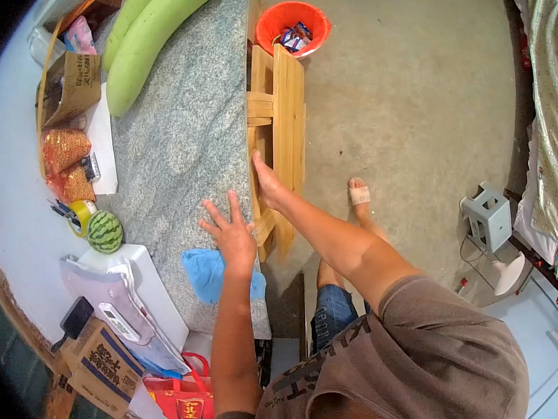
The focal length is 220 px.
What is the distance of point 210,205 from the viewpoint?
1.560ft

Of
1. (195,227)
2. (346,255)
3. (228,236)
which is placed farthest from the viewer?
(195,227)

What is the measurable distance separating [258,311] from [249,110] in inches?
21.58

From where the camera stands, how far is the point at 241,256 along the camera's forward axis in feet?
1.358

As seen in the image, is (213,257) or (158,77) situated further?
(213,257)

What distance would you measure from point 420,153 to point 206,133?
1026mm

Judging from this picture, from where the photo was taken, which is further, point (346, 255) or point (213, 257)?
point (213, 257)

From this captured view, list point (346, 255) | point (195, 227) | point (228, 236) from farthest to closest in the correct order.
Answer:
point (195, 227), point (228, 236), point (346, 255)

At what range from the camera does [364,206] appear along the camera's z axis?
1017mm

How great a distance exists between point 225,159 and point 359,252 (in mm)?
309

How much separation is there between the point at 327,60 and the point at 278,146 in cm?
61.6

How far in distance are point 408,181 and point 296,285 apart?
0.907 metres

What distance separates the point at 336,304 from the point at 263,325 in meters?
0.257

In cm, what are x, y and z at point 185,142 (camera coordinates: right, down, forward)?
(-20.1, -13.9, 43.0)

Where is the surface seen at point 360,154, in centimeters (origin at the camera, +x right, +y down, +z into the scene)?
(38.5, -26.4, 99.4)

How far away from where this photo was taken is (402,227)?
1.153 metres

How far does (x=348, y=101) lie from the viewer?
2.935 ft

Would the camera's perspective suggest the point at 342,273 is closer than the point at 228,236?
Yes

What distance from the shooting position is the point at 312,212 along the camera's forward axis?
0.403 meters

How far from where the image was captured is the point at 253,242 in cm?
45.0

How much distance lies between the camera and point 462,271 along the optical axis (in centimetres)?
125.3

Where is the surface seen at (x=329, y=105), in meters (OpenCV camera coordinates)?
(0.217, -0.475, 0.920)

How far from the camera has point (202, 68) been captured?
0.363 metres
